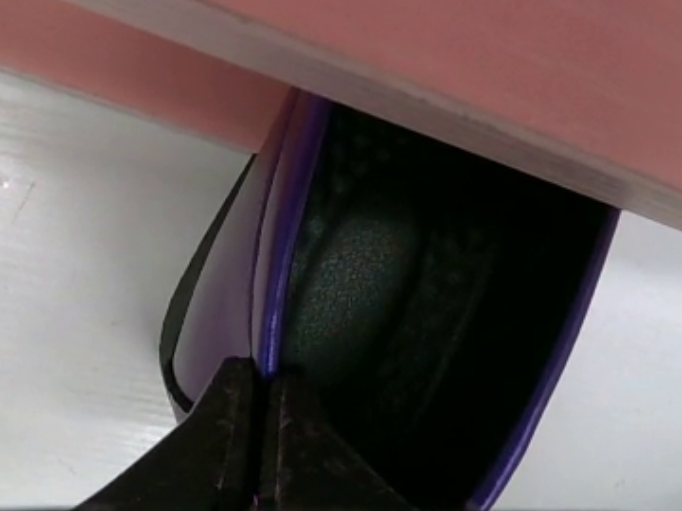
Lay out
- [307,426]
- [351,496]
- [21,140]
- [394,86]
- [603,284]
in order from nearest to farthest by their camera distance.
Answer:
[394,86], [351,496], [307,426], [21,140], [603,284]

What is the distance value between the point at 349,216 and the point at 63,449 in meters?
0.140

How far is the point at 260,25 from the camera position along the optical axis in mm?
51

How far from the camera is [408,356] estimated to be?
166 mm

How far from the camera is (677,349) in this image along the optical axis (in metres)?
0.312

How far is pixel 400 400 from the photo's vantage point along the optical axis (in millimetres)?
163

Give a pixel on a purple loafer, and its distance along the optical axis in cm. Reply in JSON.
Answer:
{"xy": [444, 267], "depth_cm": 16.9}

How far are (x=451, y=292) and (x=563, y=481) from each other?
6.79 inches

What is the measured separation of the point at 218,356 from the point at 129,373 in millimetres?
92

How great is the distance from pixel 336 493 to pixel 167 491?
0.062ft

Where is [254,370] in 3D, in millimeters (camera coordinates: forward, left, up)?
(133, 16, -21)

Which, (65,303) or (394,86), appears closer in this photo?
(394,86)

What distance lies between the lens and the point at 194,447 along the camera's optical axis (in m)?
0.095

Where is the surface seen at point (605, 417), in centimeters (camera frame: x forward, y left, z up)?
(30.6, -10.8, -6.7)

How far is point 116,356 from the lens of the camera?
0.239m

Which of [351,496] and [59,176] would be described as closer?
[351,496]

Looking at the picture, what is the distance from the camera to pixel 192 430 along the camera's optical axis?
102mm

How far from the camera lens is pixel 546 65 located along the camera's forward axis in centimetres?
5.7
